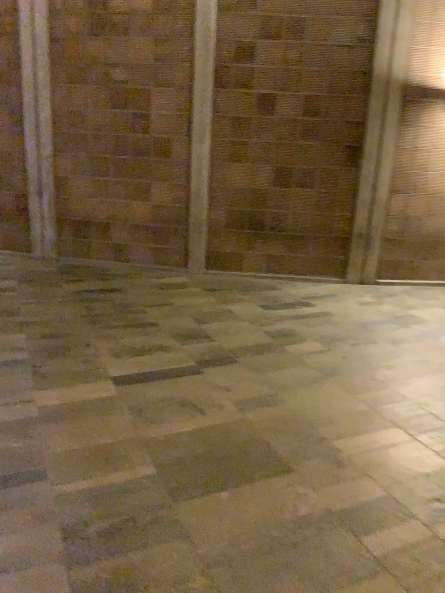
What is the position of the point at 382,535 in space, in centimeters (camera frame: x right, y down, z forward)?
(63, 96, 192)

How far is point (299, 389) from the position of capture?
312cm

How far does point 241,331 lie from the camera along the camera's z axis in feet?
13.4

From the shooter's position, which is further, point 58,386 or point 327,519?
point 58,386

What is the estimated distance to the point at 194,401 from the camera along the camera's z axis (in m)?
2.93

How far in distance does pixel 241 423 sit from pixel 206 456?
1.18 ft

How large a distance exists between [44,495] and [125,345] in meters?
1.71

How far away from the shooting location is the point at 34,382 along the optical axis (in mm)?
3059

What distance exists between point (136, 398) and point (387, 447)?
55.7 inches

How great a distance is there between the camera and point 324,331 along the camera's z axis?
13.7ft

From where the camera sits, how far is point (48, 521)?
1.92 m

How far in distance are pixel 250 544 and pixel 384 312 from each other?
3.30 metres

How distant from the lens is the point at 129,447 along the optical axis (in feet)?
7.97

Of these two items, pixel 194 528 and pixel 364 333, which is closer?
pixel 194 528

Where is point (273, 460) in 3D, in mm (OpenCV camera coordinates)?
(249, 822, 2371)

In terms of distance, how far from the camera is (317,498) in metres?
2.12

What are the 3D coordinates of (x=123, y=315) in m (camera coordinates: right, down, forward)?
(-0.87, 0.22, 4.33)

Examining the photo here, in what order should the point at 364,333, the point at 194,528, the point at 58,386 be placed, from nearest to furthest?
the point at 194,528, the point at 58,386, the point at 364,333

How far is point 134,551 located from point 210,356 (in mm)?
1857

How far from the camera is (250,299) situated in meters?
4.91

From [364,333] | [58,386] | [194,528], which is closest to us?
[194,528]

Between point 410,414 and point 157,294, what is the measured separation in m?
2.79
